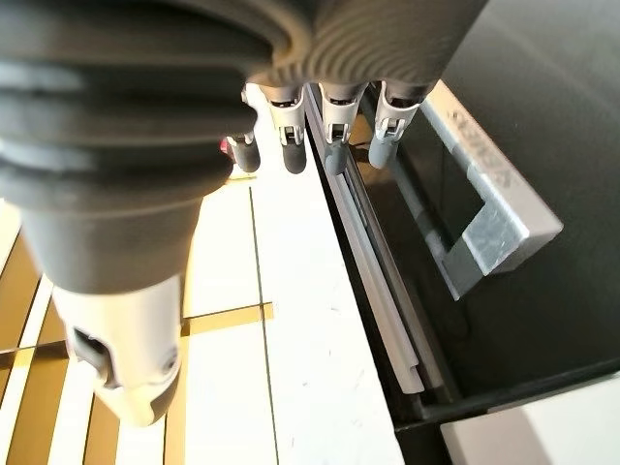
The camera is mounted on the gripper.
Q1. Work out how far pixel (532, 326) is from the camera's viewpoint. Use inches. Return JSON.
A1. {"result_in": 3.0}

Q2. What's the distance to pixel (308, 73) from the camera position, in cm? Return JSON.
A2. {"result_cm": 7.1}

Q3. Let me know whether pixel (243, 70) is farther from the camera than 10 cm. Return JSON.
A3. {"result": false}

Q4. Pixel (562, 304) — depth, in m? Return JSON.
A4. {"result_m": 0.075}

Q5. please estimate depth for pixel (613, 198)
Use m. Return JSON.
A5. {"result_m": 0.106}

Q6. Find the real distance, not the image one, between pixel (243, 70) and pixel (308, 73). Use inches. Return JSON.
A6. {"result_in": 0.9}

